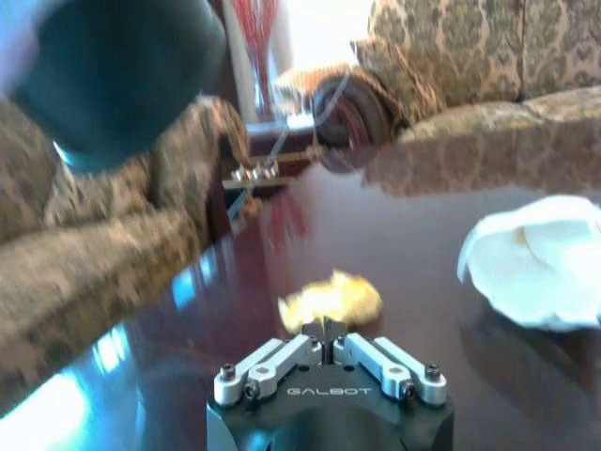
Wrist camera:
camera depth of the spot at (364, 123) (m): 1.24
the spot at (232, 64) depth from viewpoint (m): 2.45
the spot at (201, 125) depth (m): 0.95
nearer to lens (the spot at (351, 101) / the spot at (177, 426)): spot at (177, 426)
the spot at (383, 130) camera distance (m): 1.23
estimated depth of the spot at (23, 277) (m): 0.63
